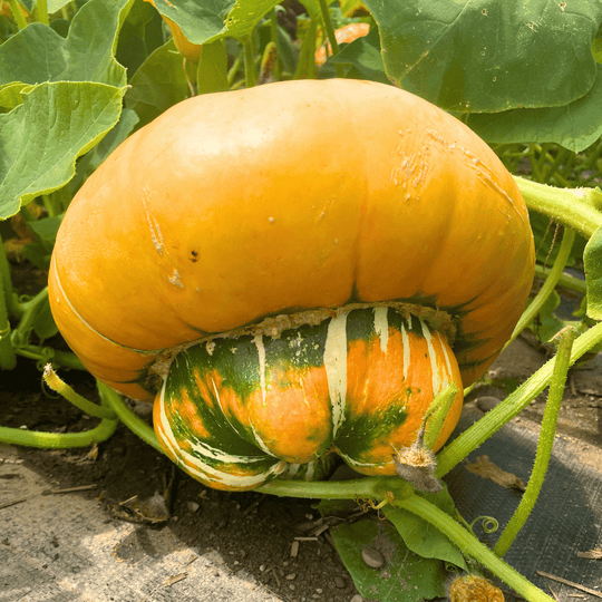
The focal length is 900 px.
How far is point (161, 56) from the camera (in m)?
0.693
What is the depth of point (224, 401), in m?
0.491
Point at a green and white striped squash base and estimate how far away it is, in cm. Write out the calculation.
Position in the image: (303, 397)
Edges: (156, 428), (457, 366)
Size in pixels = √((457 − 156)² + (428 − 366)²) = 307 px
Real size ≈ 16.6 cm
Depth = focal length × real size ÷ size in pixels = 900 × 16.6 ÷ 307 = 48.7 cm
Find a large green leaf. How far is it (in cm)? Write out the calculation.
Position in the image: (395, 567)
Edges: (330, 528), (442, 595)
Size in pixels = √((442 − 330)² + (595 − 528)²) = 131 px
Real size ≈ 7.6 cm
Depth = focal length × real size ÷ size in pixels = 900 × 7.6 ÷ 131 = 52.2 cm
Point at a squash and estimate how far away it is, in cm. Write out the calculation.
Position in the image: (293, 273)
Edges: (52, 310), (531, 233)
Size in pixels = √((531 − 52)² + (310 − 233)²) = 485 px
Real size ≈ 25.5 cm
Depth = focal length × real size ÷ size in pixels = 900 × 25.5 ÷ 485 = 47.3 cm
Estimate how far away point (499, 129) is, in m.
0.662
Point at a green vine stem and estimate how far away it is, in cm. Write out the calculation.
Position in the image: (541, 443)
Edges: (503, 554), (574, 329)
Size in pixels = √((574 − 503)² + (554 − 329)²) = 236 px
Real size ≈ 12.8 cm
Depth = focal length × real size ÷ size in pixels = 900 × 12.8 ÷ 236 = 48.8 cm
